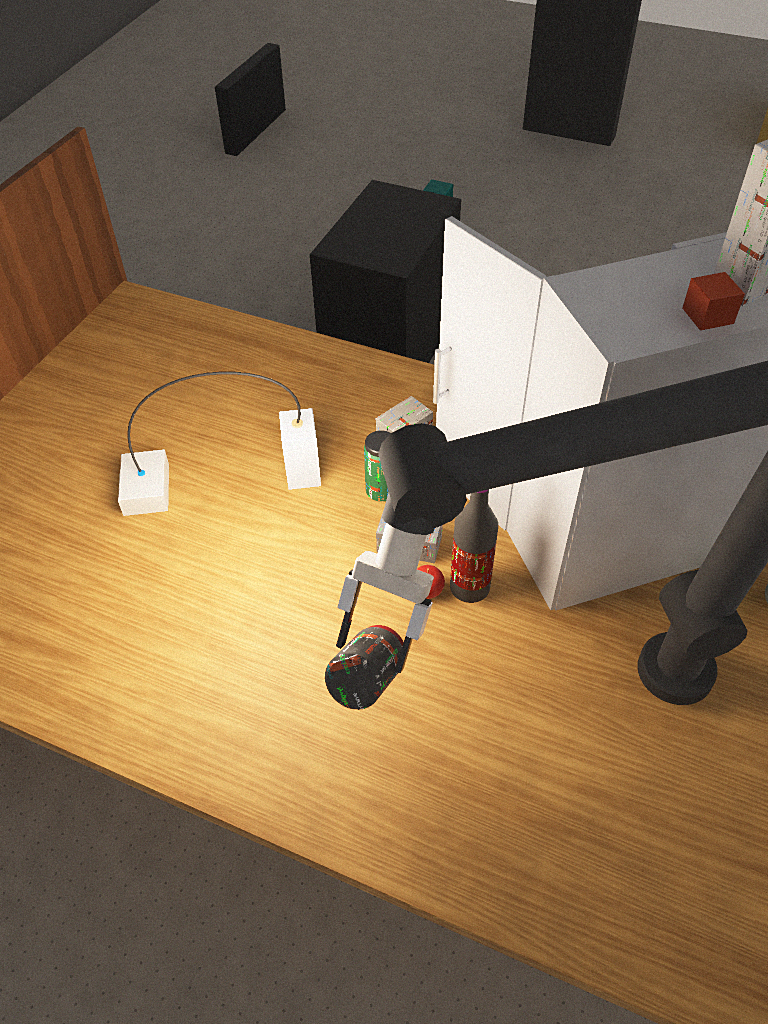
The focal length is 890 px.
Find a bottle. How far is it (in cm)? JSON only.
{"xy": [473, 549], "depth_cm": 152.9}
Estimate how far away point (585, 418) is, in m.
1.107
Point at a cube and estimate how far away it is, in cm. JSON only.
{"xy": [713, 301], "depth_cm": 119.1}
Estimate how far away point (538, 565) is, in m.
1.640
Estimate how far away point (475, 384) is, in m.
1.583
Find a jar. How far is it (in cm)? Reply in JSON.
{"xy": [364, 667], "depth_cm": 123.5}
